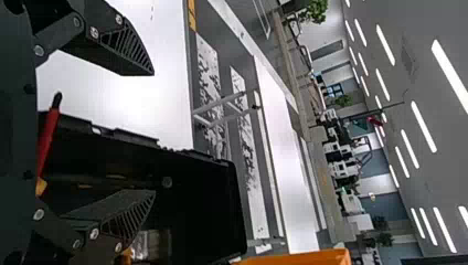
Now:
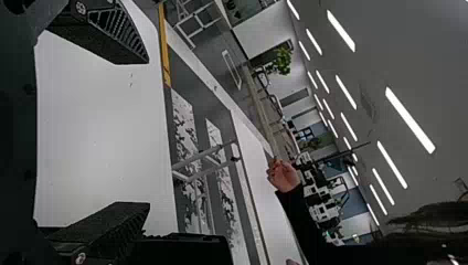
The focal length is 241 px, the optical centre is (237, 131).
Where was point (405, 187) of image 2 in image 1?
[434, 151]
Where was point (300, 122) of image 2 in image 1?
[330, 77]
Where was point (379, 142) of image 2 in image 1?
[413, 103]
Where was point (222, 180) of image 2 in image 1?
[243, 129]
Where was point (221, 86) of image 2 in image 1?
[248, 34]
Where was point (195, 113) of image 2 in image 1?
[220, 60]
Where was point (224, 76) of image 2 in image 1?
[252, 23]
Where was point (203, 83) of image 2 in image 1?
[230, 29]
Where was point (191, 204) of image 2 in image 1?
[212, 148]
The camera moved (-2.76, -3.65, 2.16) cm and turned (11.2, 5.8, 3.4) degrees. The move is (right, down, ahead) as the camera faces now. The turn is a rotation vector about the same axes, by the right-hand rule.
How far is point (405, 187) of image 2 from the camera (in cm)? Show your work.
Match in image 1: (434, 151)
Lens distortion: small
Corrected for the turn = (434, 151) rotated by (-11.2, -5.8, -3.4) degrees = (403, 186)
Disparity in x = 403 - 405 = -2 px, too small to triangulate
Depth: about 538.4 cm
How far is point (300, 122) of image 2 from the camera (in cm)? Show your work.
Match in image 1: (330, 77)
Lens distortion: small
Corrected for the turn = (330, 77) rotated by (-11.2, -5.8, -3.4) degrees = (299, 122)
Disparity in x = 299 - 300 = -1 px, too small to triangulate
Depth: about 882.5 cm
